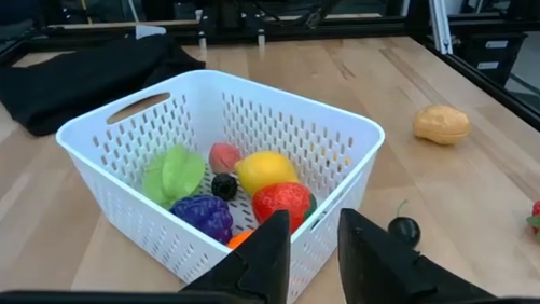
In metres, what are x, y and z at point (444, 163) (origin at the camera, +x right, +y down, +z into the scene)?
(0.176, 0.012, 0.343)

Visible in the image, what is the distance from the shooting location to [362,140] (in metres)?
0.248

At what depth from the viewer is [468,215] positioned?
0.283m

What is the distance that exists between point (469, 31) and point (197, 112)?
0.625 m

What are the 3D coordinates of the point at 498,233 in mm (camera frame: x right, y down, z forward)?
(181, 65, 265)

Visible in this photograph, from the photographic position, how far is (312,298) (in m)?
0.225

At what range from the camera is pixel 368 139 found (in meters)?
0.244

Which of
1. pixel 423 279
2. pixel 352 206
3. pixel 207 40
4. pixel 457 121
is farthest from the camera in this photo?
pixel 207 40

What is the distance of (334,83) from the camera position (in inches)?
20.01

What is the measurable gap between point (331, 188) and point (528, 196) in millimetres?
183

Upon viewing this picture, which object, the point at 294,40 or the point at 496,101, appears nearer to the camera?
the point at 496,101

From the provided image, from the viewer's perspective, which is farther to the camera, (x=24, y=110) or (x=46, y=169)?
(x=24, y=110)

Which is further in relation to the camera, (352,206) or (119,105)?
(119,105)

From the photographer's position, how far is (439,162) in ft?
1.133

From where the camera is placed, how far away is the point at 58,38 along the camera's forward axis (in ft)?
2.140

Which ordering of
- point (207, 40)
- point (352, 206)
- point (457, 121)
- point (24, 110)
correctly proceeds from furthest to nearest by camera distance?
point (207, 40) → point (24, 110) → point (457, 121) → point (352, 206)

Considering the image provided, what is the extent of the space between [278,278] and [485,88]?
541mm

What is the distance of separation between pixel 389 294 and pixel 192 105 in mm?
290

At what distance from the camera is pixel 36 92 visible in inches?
18.28

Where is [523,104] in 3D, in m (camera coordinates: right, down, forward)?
(0.330, -0.063, 0.441)

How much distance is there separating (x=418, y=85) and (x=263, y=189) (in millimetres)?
352

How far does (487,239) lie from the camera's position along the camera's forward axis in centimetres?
26.1

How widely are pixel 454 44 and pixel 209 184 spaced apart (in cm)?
62.9
